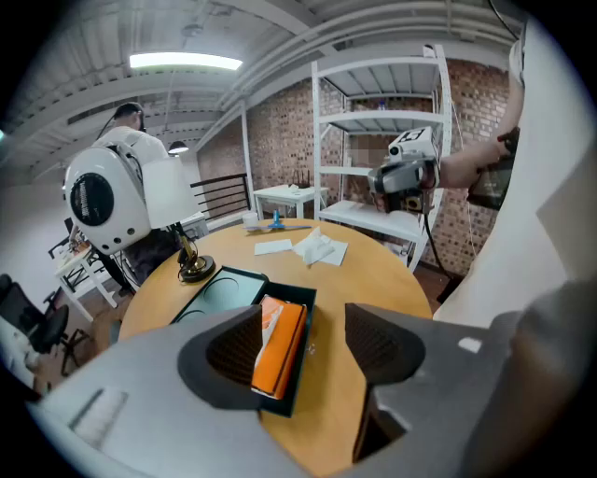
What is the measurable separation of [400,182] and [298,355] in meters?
0.328

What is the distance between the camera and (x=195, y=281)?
387 mm

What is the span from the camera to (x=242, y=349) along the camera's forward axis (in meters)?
0.082

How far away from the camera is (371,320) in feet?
0.256

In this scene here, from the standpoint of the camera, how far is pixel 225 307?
0.274m

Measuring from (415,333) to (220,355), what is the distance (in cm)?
10.3

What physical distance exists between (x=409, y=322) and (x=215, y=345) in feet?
0.353

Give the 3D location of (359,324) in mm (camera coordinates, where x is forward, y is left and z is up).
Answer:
(92, -46, -66)

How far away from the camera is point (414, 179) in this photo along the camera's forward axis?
164 mm

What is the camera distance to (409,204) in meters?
0.198

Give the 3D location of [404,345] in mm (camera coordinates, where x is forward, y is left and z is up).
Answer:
(50, -52, -54)

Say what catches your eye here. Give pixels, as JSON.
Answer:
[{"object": "round worktop", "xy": [382, 281]}, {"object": "orange tissue box", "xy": [280, 346]}, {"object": "dark tray", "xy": [219, 291]}]

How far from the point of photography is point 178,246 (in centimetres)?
65.4

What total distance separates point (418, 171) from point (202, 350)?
287 millimetres

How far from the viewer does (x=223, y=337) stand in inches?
2.49
